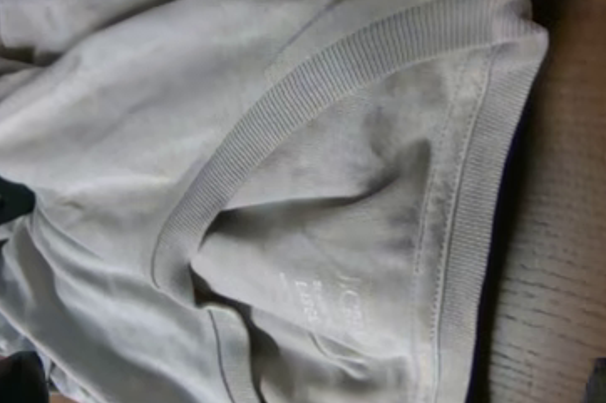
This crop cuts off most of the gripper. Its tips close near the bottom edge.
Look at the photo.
Please report the left/right offset of the cloth at pixel (243, 102) from the gripper. 2.4 cm left
How far does the TCP still need to travel forward to reach the level of the cloth at pixel (243, 102)? ~10.1 cm
camera view, up or down, to get the fingers pointed at the cloth at pixel (243, 102) up
